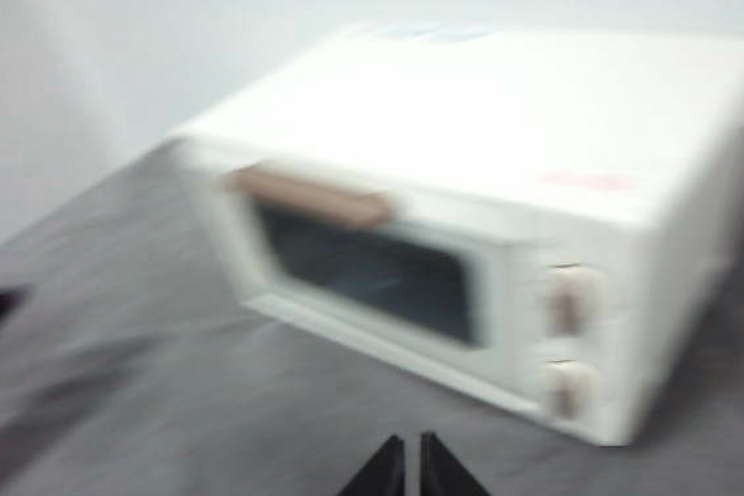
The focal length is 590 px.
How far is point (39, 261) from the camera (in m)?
0.74
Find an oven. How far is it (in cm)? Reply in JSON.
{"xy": [490, 221], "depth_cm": 31.2}
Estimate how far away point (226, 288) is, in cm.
62.6
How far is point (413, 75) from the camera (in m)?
0.44
